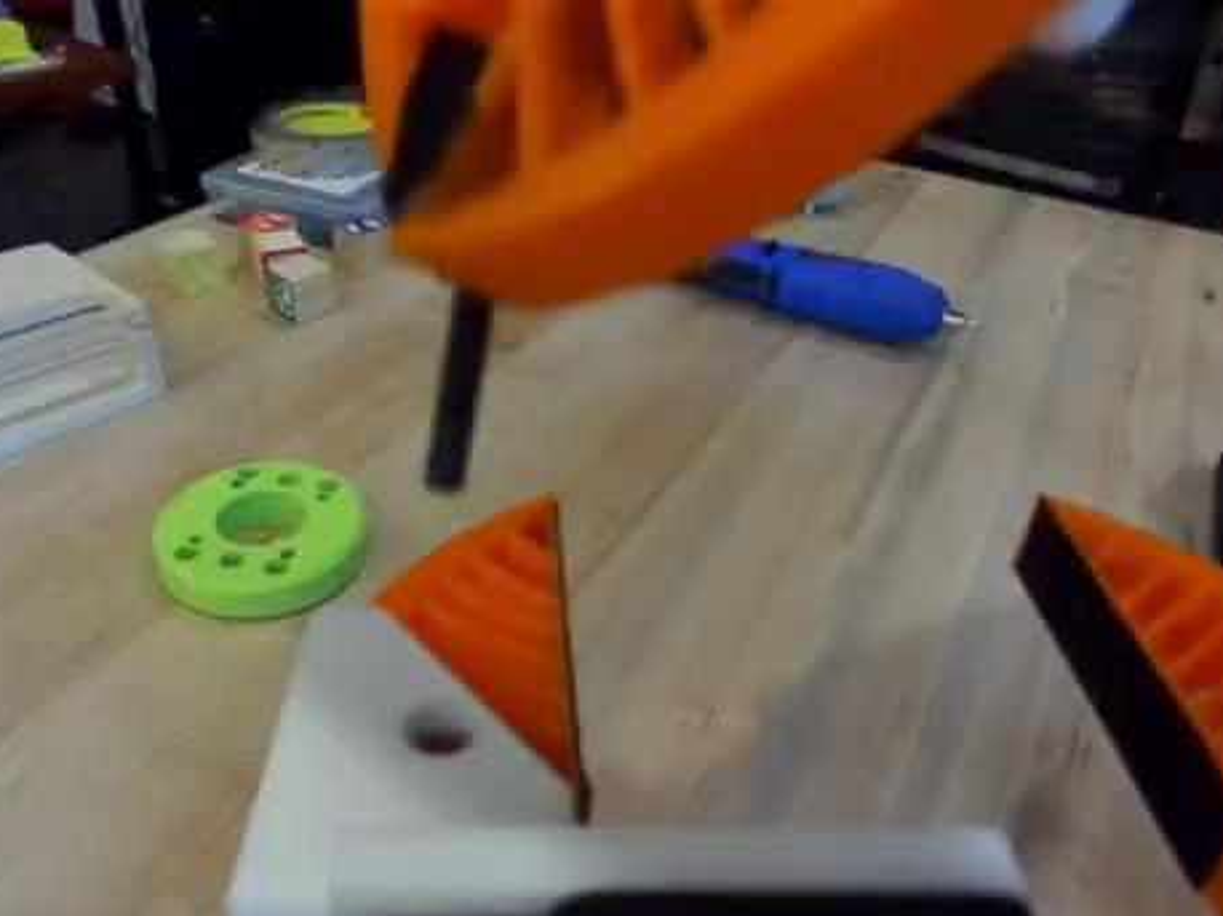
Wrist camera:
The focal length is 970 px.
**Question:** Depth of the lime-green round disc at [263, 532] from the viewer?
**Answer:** 43.7 centimeters

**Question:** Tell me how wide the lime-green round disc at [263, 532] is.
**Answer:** 8.7 centimeters

